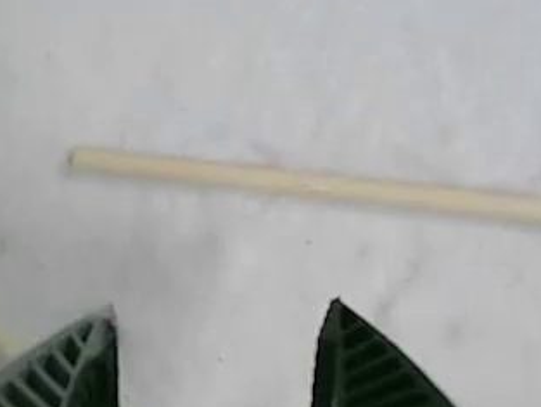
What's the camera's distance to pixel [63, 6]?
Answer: Approx. 8in.
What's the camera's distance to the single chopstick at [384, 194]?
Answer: Approx. 8in.
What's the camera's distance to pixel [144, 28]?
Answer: Approx. 8in.
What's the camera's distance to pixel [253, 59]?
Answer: Approx. 8in.
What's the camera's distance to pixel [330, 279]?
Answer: Approx. 7in.
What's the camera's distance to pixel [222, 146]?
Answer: Approx. 8in.
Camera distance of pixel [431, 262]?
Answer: Approx. 7in.
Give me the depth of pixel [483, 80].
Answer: Approx. 8in.
